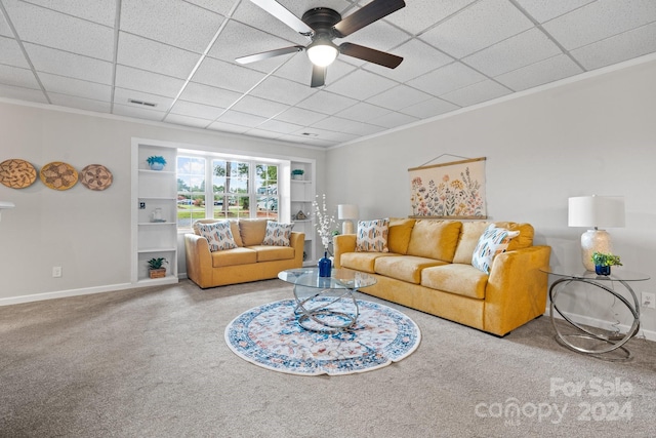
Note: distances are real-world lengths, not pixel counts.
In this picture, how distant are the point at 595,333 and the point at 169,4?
4238 mm

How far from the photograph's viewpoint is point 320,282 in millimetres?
2924

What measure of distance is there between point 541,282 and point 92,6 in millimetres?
4312

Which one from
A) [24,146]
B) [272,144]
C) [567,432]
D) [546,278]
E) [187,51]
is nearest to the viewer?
[567,432]

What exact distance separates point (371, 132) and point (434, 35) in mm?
2904

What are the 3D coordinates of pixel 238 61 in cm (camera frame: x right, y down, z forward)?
(-68, -119, 236)

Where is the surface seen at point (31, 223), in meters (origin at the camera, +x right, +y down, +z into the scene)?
(-3.68, 0.05, 3.88)

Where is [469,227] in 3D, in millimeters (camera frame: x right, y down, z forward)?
(1707, 99, 3752)

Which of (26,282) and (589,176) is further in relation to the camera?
(26,282)

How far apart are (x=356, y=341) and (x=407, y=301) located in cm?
111

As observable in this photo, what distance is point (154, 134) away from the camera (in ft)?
15.5

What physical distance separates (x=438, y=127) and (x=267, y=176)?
335 cm

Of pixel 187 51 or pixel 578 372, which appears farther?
pixel 187 51

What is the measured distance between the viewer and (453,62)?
279 centimetres

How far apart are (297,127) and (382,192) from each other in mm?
1754

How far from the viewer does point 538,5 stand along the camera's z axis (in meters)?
2.04

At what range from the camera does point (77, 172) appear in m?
4.12

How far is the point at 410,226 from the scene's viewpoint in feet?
14.5

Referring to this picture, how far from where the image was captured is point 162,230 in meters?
4.95

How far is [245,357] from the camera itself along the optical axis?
232 cm

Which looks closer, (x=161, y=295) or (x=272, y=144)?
(x=161, y=295)

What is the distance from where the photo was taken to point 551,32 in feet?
7.66

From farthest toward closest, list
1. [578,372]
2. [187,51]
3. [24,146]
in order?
1. [24,146]
2. [187,51]
3. [578,372]
